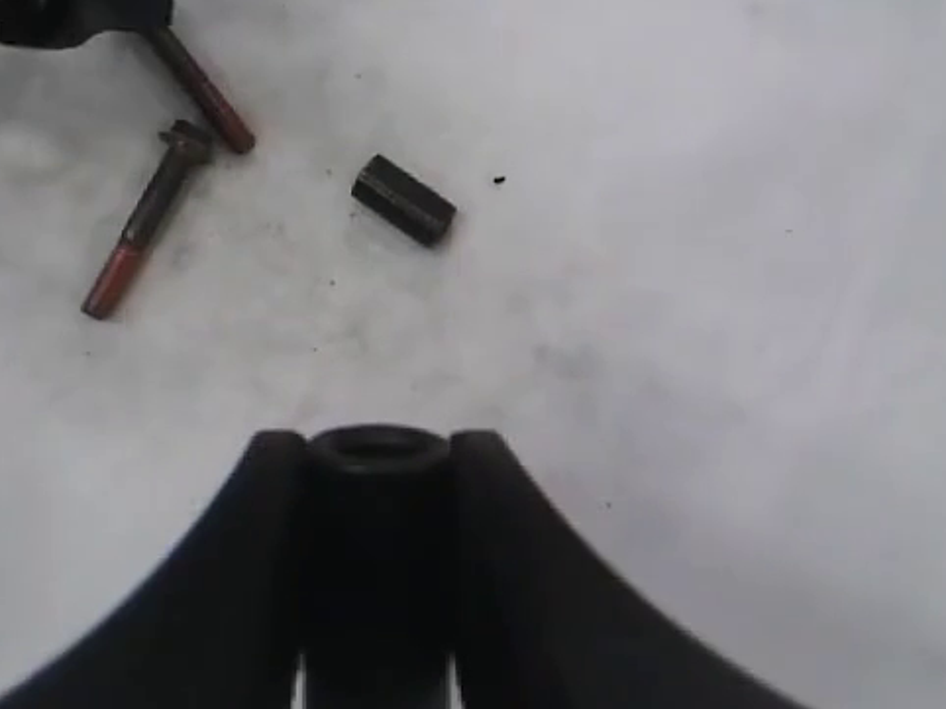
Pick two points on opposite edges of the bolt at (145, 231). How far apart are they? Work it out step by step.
True span: about 7.2 cm
Opposite edges: (106, 319), (194, 127)
Span in the image = sqrt((194 - 106)^2 + (319 - 127)^2) = 211 px
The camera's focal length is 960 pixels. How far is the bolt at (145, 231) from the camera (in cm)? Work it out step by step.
Distance from the camera = focal length * true span / span in the image = 960 * 7.2 / 211 = 32.8 cm
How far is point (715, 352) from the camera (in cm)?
32.8
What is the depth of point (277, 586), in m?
0.088
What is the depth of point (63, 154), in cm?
34.2
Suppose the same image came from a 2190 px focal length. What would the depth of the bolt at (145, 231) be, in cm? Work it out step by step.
Distance from the camera = focal length * true span / span in the image = 2190 * 7.2 / 211 = 74.7 cm
